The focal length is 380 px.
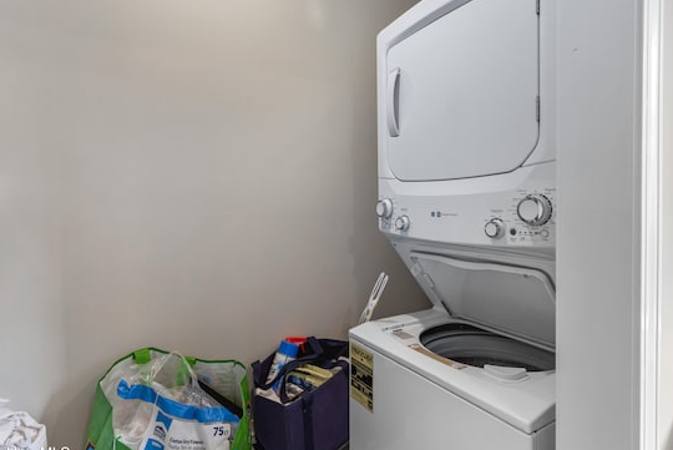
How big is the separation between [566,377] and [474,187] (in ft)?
1.94

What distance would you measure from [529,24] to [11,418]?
2.12 meters

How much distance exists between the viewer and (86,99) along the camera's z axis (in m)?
1.58

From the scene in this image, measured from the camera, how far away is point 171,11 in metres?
1.69

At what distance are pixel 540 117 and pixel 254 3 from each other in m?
1.50

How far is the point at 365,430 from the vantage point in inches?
57.5

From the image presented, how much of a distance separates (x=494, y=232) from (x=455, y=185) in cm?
23

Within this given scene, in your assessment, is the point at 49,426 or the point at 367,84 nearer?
the point at 49,426

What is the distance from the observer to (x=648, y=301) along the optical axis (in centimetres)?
67

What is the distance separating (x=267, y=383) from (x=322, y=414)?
0.31 m

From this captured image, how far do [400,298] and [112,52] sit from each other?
1.94m

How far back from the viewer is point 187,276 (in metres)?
1.80

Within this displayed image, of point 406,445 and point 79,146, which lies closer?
point 406,445

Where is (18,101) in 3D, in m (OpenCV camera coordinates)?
(-1.19, -0.47, 1.48)

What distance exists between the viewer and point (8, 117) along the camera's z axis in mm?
1474

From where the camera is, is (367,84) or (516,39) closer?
(516,39)

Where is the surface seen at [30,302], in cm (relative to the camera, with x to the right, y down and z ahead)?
(-116, 29, 154)

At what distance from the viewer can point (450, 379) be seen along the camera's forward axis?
1.09m

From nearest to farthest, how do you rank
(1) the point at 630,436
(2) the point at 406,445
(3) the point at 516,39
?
(1) the point at 630,436, (3) the point at 516,39, (2) the point at 406,445

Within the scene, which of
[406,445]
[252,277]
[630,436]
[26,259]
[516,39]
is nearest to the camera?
[630,436]

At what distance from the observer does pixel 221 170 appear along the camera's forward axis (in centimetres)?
184

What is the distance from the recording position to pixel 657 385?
702 mm

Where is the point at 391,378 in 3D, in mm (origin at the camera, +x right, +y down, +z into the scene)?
(189, 514, 1301)
